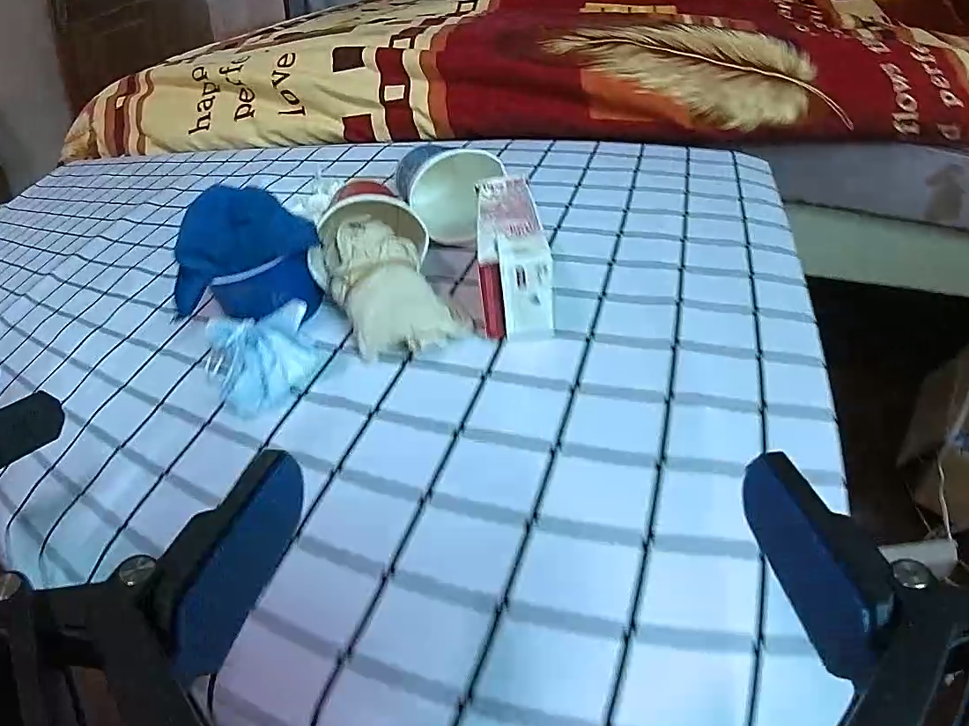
1. Tell me if the cardboard box at (513, 248) would slide into a 0.7 in opening without touching the sides.
(A) Yes
(B) No
B
2. What's the z-distance of the cardboard box at (513, 248) from the camera?
(A) 4.9 in
(B) 23.3 in
(C) 2.3 in
(D) 10.7 in
D
